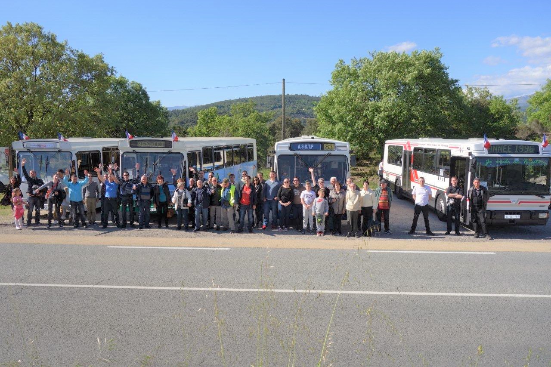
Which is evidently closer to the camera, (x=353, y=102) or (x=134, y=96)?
(x=353, y=102)

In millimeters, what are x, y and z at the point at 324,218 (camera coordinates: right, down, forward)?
(1470, 1049, 12219)

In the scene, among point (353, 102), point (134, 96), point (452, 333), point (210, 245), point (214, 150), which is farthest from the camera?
point (134, 96)

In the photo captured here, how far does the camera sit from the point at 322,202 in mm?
11945

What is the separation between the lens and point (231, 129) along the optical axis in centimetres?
7044

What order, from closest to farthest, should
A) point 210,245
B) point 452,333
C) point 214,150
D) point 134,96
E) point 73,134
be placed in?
point 452,333 < point 210,245 < point 214,150 < point 73,134 < point 134,96

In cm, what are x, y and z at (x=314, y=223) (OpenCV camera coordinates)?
(128, 132, 1334)

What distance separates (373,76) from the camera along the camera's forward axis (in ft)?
103

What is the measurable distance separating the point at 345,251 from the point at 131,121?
44.9 metres

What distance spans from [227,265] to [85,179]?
7359mm

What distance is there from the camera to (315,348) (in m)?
5.10

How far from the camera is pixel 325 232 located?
12.7 meters

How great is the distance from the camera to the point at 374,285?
7.51 m

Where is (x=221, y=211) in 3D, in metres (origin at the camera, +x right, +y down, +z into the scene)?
(-1.72, 0.87, 12.83)

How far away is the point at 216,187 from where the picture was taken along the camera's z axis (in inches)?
500

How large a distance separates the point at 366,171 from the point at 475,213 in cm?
2112

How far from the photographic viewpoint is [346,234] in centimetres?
1237

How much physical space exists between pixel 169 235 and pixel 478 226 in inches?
365

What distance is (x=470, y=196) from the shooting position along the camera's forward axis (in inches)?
470

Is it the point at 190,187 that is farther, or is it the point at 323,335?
the point at 190,187

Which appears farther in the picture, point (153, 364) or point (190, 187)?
point (190, 187)

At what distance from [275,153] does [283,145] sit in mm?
403

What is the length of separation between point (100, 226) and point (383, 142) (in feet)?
76.9
